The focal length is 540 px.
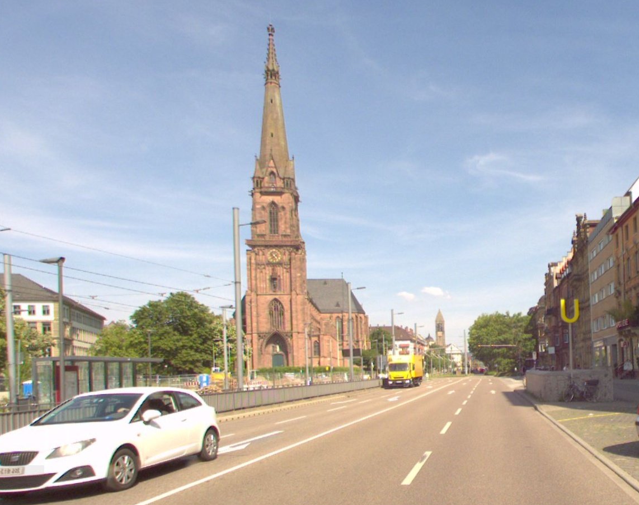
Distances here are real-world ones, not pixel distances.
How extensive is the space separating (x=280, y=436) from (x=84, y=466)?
632cm

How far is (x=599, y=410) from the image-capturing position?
16543mm

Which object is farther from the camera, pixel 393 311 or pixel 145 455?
pixel 393 311

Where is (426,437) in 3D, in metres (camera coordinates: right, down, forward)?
(2.27, 3.96, 11.44)

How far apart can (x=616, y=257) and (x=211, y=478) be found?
51.6m

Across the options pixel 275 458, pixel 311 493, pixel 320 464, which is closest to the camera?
pixel 311 493

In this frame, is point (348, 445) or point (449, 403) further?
point (449, 403)

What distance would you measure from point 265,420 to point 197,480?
506 inches

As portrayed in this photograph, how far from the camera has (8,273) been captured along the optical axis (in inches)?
1171

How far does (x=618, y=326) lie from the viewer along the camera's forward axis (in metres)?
45.0

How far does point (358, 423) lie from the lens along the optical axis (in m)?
15.7

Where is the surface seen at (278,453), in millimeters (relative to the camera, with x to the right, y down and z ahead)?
(-762, 3639, 10175)

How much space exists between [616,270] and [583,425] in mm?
43871

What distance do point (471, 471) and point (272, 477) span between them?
112 inches

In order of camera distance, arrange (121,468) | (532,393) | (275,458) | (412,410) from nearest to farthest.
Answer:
(121,468), (275,458), (412,410), (532,393)

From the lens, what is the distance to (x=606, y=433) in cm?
1052

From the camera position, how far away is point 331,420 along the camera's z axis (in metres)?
17.6

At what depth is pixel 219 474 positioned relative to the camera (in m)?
8.44

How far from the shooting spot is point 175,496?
7015 mm

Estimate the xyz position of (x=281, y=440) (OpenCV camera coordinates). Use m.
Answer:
(-0.87, 4.21, 12.63)

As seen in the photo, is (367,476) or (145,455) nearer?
(367,476)

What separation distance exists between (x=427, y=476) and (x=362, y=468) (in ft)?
4.41

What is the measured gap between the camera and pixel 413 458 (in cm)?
878
